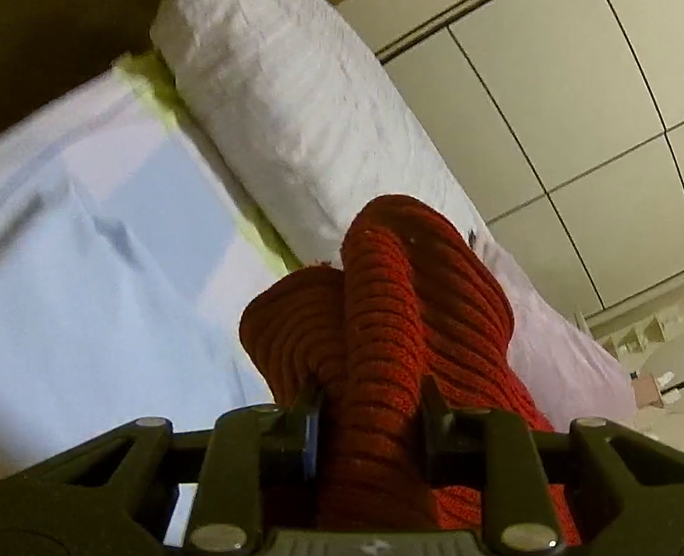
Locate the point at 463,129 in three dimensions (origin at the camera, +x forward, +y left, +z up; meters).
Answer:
(2.205, -0.525, 0.649)

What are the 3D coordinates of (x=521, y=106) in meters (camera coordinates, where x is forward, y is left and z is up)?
(2.109, -0.770, 0.740)

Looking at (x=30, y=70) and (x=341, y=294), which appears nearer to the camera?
(x=341, y=294)

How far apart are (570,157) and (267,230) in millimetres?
1930

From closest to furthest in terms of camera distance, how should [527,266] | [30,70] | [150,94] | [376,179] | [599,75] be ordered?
[150,94], [376,179], [30,70], [599,75], [527,266]

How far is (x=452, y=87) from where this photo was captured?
2.095 meters

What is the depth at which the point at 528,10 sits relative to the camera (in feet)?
6.104

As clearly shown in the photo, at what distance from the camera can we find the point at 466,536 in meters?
0.061

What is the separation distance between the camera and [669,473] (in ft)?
0.231

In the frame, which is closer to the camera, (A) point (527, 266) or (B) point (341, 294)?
(B) point (341, 294)

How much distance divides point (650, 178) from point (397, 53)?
1.362 meters

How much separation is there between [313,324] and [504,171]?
91.97 inches

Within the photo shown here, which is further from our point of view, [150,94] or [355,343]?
[150,94]

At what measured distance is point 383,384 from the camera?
0.118 meters

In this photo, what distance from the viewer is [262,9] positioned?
60.8cm

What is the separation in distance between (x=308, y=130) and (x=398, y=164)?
32.2 cm

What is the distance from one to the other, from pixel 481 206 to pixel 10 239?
228.9 centimetres

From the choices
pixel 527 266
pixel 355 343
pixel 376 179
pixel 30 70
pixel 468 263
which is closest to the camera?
pixel 355 343

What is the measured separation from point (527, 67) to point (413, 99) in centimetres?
51.4

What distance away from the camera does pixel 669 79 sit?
76.13 inches

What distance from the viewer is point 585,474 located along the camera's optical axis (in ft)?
0.259

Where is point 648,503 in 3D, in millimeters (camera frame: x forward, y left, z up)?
(60, -42, -32)

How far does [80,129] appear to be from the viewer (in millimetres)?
479
